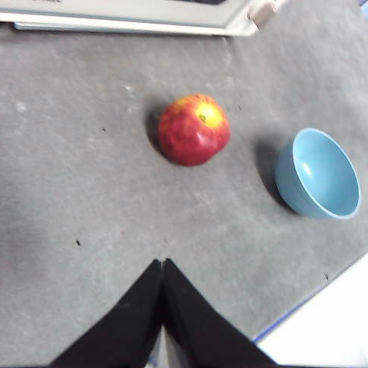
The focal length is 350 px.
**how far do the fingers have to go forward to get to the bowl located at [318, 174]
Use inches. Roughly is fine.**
14 inches along the approach axis.

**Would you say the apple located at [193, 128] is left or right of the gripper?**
Right.

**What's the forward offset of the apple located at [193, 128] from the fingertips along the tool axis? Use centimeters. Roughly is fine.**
Approx. 25 centimeters.

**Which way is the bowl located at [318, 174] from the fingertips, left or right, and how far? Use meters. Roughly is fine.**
About 0.22 meters to the right, I think.

